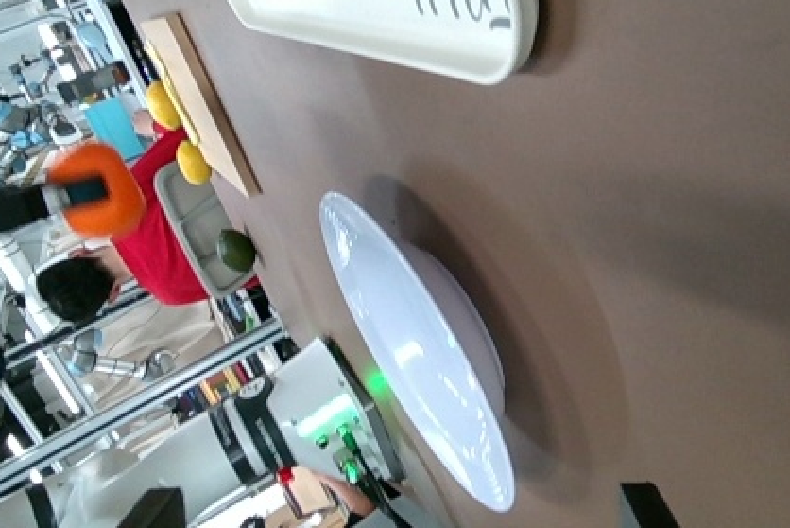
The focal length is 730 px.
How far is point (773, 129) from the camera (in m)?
0.17
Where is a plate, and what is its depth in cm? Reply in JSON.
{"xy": [458, 404], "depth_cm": 48.6}
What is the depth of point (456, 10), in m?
0.27
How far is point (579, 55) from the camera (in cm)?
22.4
